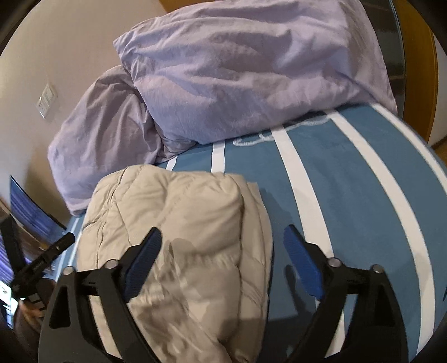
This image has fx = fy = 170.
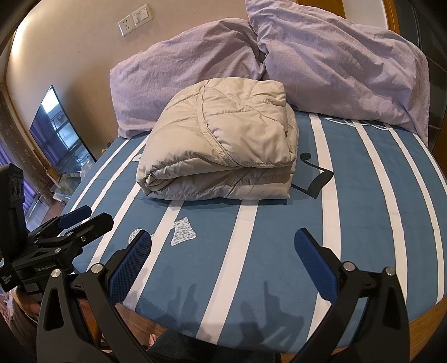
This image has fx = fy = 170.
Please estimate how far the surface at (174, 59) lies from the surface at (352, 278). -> 0.591 m
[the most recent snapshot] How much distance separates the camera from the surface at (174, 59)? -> 0.416 m
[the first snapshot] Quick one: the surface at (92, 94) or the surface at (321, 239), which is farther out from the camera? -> The surface at (92, 94)
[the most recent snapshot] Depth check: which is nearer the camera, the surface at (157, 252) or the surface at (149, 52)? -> The surface at (157, 252)
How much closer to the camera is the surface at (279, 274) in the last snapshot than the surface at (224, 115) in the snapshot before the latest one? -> 0.130 m
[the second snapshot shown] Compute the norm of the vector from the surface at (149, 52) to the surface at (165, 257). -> 0.613 m
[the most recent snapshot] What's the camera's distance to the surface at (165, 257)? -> 0.239 m
